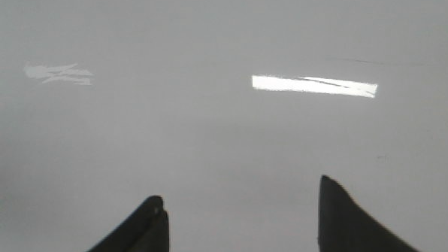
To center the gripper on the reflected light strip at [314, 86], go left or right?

I'd say right.

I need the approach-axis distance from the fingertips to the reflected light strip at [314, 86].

281 millimetres along the approach axis.

